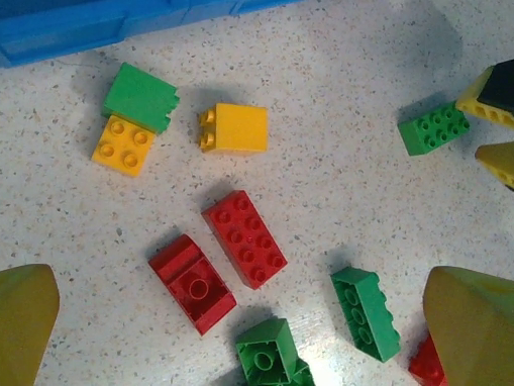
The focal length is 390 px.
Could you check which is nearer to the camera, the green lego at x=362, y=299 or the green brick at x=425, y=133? The green lego.
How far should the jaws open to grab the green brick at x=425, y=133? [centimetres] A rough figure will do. 3 cm.
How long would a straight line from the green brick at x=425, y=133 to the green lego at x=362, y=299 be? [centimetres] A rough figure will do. 16 cm.
